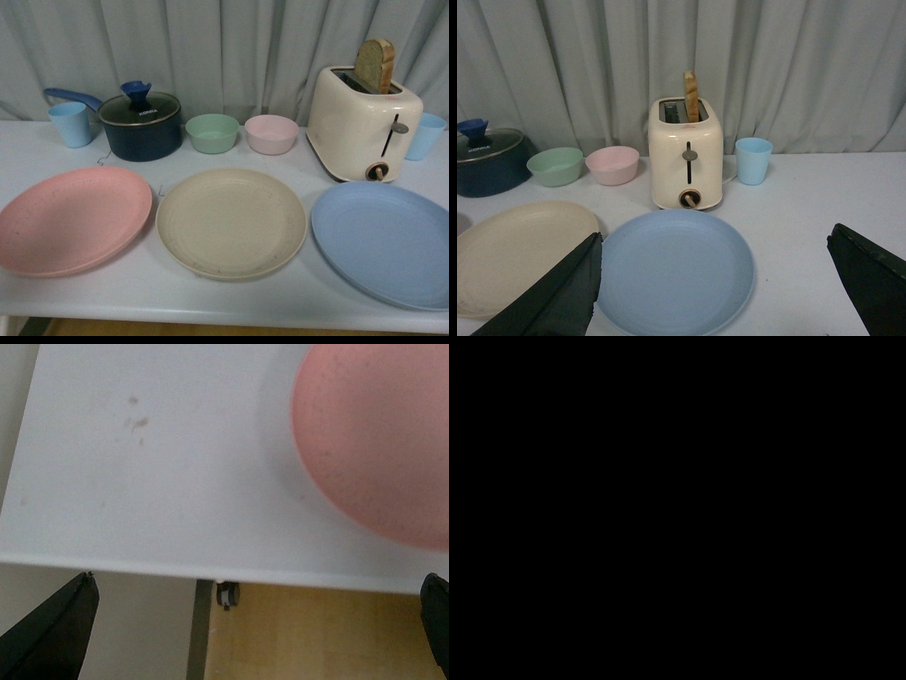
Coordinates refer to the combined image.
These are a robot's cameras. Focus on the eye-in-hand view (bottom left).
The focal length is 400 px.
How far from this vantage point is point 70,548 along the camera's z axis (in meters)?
0.40

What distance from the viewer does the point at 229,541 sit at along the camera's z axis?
341 mm

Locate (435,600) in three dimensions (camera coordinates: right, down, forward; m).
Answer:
(0.049, 0.021, 0.095)

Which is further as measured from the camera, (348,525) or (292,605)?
(292,605)

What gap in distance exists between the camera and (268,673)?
1.07 m

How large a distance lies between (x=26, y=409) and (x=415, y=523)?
436 millimetres

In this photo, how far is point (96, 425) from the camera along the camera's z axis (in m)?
0.42

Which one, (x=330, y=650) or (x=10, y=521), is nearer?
(x=10, y=521)

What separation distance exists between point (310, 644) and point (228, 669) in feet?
0.77

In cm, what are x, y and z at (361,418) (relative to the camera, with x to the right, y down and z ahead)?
(11.4, -7.8, 32.9)

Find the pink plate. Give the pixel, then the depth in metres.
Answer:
(423,406), 0.316 metres

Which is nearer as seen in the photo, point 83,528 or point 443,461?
point 443,461

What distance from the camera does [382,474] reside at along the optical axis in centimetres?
31.3

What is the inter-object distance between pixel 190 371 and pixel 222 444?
0.09 meters

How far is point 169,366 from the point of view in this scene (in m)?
0.41

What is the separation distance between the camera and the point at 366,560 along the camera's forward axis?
30.4 centimetres

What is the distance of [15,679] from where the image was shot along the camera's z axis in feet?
0.22

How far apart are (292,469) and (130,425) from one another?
0.585 feet
